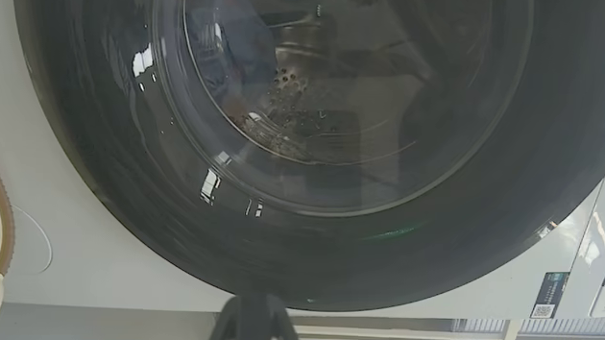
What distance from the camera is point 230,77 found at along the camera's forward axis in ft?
1.39

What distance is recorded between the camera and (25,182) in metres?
0.46

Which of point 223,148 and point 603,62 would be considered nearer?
point 603,62

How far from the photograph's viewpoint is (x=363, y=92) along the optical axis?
42.5cm

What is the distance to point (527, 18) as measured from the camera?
0.38 m

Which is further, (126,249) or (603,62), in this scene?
(126,249)

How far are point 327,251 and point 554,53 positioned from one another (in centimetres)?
23.8

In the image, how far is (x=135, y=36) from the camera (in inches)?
14.58

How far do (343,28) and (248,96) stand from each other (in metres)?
0.10

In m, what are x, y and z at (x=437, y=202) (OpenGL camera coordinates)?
(0.117, -0.029, -0.419)

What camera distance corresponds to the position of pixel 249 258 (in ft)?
1.42

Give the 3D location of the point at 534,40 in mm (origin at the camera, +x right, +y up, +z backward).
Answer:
(175, 97, -380)

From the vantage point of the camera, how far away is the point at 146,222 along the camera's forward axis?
0.41 m

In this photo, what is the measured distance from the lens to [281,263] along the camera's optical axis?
1.427 ft

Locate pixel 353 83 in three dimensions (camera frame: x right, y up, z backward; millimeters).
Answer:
(44, 74, -423)

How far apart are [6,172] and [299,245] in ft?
1.01

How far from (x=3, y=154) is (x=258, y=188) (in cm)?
25.9

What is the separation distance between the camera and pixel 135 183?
402 millimetres

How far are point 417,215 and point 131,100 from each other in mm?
264

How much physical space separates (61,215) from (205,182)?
0.589ft

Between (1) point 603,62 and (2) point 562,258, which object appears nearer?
(1) point 603,62
